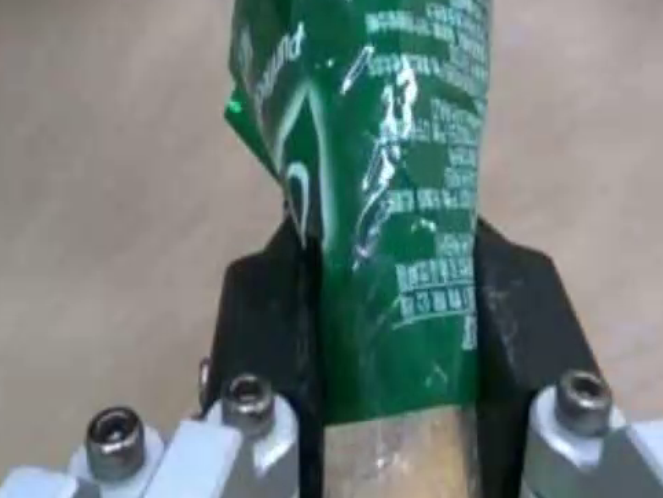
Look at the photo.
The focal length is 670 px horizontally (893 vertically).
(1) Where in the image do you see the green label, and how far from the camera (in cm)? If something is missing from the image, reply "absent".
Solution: (374, 132), 10.4 centimeters
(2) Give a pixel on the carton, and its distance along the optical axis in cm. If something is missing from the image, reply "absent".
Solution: absent
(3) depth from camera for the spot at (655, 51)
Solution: 69.1 centimeters
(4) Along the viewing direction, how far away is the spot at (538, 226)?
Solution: 51.2 centimeters
